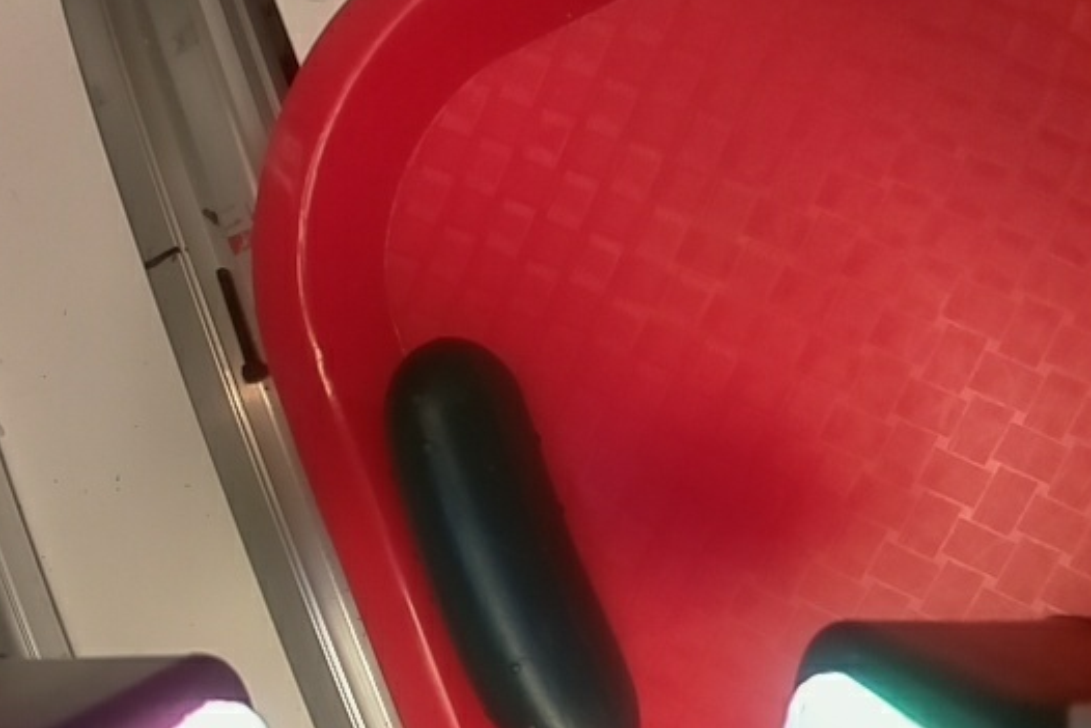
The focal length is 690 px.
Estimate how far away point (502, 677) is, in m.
0.101
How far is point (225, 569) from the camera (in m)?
0.141
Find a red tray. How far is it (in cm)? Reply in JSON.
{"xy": [863, 243], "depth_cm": 10.5}
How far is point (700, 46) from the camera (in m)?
0.109
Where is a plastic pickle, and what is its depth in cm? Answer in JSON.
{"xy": [507, 556], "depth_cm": 10.0}
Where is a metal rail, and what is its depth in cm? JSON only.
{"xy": [262, 536], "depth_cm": 13.7}
